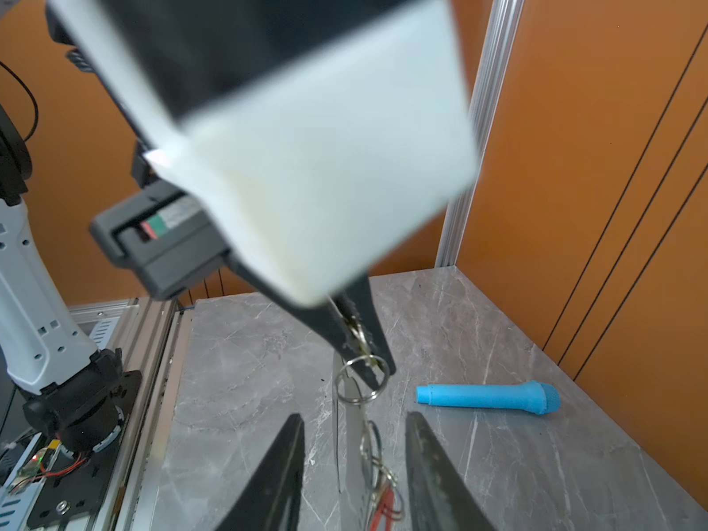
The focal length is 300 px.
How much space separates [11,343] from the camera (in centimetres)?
30.9

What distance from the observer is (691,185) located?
38.9cm

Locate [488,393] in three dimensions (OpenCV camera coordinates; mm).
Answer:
(224, 198, 501)

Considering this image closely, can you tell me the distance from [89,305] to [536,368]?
94.7 cm

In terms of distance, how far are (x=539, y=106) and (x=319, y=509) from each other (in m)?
0.74

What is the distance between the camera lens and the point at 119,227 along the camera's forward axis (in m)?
0.09

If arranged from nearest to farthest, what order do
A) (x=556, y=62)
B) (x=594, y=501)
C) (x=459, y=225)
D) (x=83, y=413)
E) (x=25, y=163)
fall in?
(x=25, y=163), (x=83, y=413), (x=594, y=501), (x=556, y=62), (x=459, y=225)

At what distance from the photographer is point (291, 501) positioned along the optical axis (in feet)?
0.26

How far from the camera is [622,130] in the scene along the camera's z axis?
45.4 centimetres

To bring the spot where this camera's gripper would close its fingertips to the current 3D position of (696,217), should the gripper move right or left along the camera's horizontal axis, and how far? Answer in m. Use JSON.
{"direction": "right", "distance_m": 0.451}

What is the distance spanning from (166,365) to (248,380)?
0.552ft

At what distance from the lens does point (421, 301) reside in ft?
2.42

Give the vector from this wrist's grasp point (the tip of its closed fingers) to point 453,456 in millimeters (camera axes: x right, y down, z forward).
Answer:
(148, 216, 351)

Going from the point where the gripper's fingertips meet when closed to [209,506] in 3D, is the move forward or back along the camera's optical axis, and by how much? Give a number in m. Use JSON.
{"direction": "forward", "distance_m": 0.284}

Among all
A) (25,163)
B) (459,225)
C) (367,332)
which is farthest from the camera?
(459,225)

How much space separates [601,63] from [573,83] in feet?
0.15

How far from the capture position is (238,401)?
496 mm

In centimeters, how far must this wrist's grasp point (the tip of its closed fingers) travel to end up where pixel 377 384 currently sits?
3.4

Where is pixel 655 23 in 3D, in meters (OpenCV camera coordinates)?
(0.418, -0.314, 0.401)

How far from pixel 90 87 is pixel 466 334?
81.8 cm

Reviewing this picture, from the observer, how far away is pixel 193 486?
1.302 feet

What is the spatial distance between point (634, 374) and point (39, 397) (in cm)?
81.2

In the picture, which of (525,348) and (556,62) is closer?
(556,62)

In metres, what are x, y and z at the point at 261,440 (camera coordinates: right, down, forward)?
(-0.136, 0.242, 0.448)

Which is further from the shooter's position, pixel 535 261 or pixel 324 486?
pixel 535 261

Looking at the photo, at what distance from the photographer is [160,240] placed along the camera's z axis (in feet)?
0.29

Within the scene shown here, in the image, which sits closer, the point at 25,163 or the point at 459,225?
the point at 25,163
